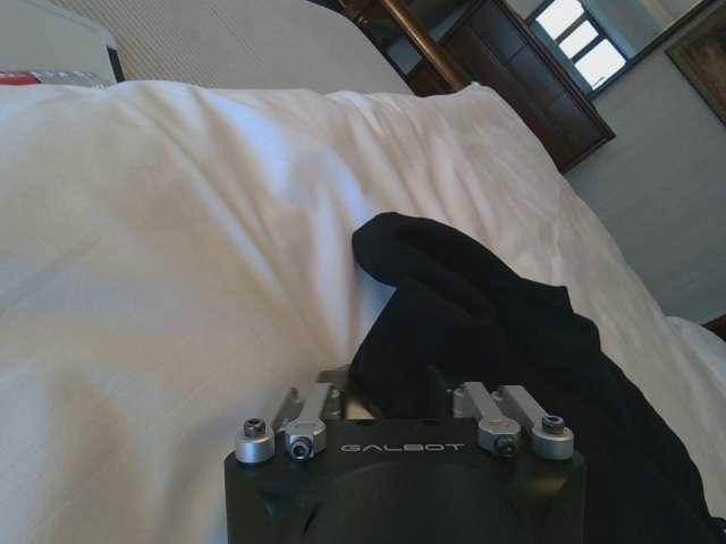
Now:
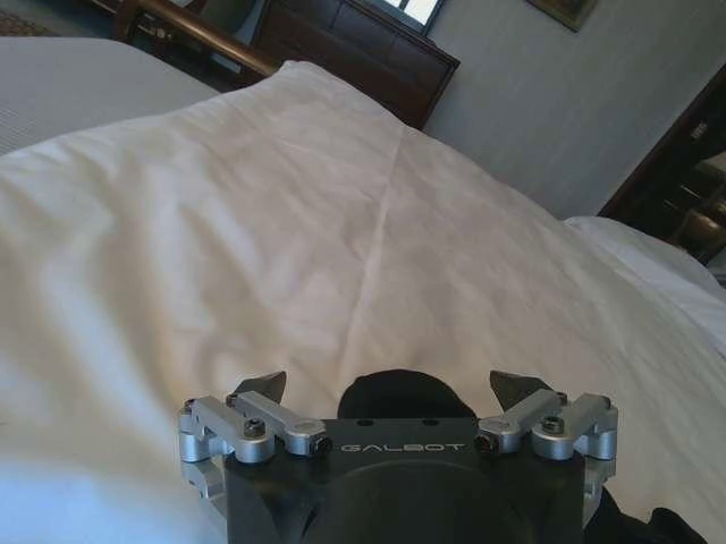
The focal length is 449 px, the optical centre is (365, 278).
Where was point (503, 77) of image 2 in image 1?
[649, 164]
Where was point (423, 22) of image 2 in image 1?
[593, 86]
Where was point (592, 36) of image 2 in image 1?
out of view
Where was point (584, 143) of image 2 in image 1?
[706, 256]
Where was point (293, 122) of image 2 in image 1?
[491, 139]
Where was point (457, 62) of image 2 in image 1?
[612, 135]
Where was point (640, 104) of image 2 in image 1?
out of view
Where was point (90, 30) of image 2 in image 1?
out of view
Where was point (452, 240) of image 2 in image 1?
[595, 281]
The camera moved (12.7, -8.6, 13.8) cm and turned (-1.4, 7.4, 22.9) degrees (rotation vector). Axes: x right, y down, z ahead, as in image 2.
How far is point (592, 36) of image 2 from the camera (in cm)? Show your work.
Same point in image 1: out of view, so can't triangulate
Depth ≈ 290.6 cm
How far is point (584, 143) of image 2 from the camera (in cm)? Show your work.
Same point in image 1: (706, 256)
Lens distortion: small
Without the rotation = (706, 256) rotated by (1.4, -7.4, -22.9) degrees = (591, 137)
Disparity in x = 591 - 584 = 7 px, too small to triangulate
Depth ≈ 321.0 cm
